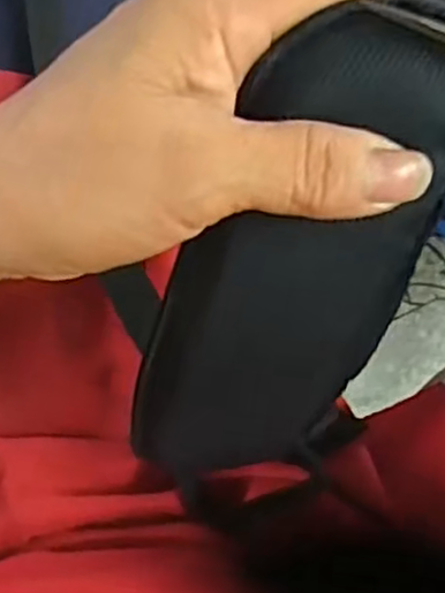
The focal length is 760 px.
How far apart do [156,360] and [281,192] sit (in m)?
0.082

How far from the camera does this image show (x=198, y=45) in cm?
18.2

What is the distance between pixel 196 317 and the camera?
8.97 inches

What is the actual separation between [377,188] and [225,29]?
0.173 ft

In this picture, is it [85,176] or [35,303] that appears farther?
[35,303]

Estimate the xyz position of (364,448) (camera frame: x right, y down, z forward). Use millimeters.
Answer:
(96, 103, 518)

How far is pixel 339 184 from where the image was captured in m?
0.190

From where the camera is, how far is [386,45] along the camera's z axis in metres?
0.189

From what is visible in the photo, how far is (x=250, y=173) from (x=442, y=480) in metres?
0.348

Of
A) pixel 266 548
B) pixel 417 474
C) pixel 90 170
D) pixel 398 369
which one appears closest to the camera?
pixel 90 170

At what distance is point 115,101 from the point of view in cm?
17.5

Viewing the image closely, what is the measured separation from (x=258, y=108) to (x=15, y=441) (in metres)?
0.200

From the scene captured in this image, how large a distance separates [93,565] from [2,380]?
94 millimetres

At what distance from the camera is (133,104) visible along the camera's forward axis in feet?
0.572

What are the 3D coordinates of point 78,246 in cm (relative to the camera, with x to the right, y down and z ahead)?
(-3.4, -1.2, 18.0)

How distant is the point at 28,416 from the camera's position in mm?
342

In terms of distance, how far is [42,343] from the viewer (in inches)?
13.64

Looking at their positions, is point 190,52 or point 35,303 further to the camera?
point 35,303

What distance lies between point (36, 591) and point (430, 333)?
0.685 meters

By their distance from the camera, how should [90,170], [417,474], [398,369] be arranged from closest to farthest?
1. [90,170]
2. [417,474]
3. [398,369]

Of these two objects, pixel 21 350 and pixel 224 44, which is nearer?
pixel 224 44

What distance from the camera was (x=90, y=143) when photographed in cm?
17.4

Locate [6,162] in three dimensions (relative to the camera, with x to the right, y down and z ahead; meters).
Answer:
(-0.050, -0.031, 0.178)
